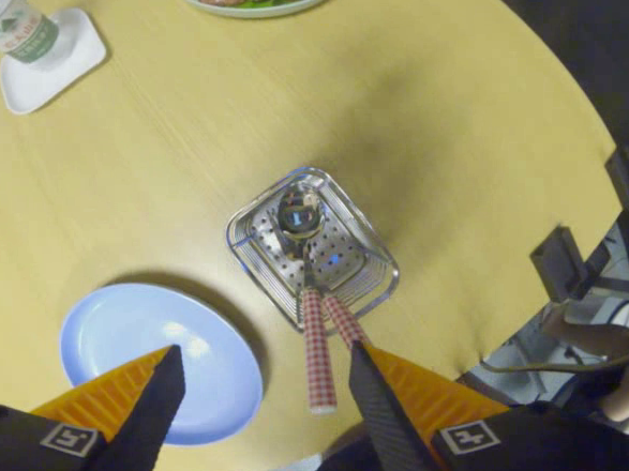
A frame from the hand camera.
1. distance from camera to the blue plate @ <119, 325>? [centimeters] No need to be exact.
29 centimeters
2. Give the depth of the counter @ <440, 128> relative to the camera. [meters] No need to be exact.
0.32 meters
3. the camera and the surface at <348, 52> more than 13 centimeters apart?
Yes
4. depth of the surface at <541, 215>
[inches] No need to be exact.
13 inches
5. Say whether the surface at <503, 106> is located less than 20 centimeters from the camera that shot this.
No
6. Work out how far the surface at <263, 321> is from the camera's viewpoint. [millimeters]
311 millimeters
